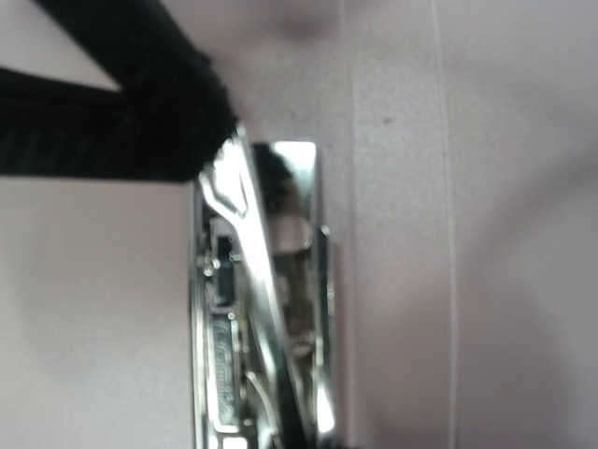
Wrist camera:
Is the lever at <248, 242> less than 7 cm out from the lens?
no
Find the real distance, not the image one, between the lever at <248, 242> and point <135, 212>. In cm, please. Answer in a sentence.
They're about 3.1 cm apart.
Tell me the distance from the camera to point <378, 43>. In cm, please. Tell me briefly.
About 9.7 cm from the camera.
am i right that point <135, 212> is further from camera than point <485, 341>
yes
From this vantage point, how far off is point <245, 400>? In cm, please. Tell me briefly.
Around 9.4 cm.
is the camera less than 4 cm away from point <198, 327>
no
